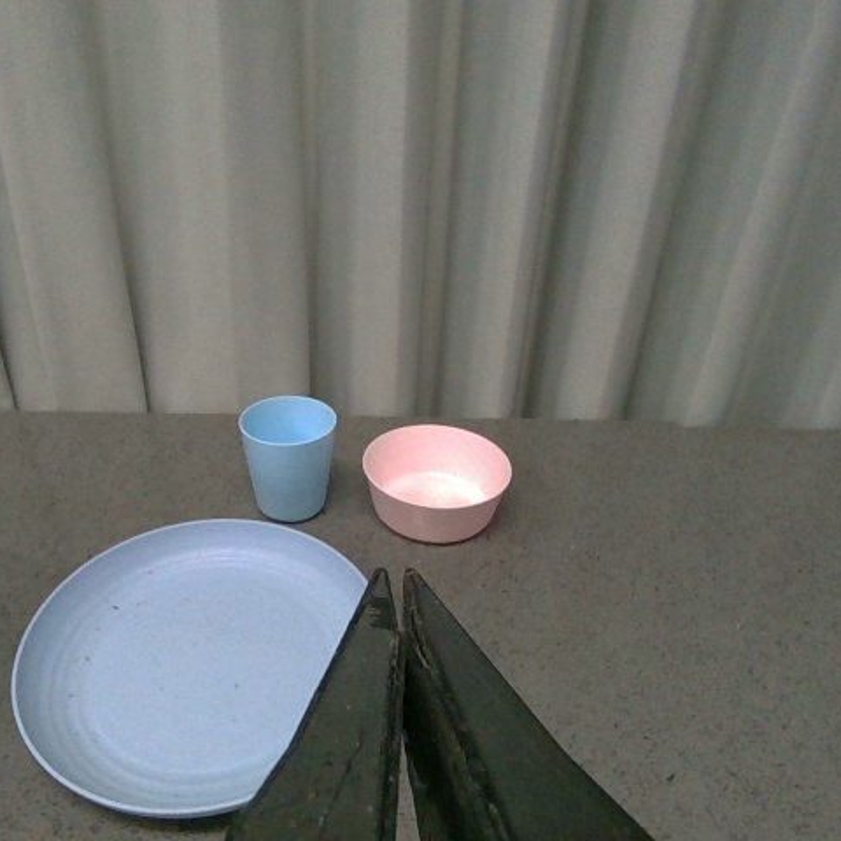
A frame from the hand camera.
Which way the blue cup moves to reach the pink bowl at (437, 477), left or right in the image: right.
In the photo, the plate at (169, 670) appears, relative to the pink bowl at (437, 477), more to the left.
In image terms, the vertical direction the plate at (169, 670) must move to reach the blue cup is up.
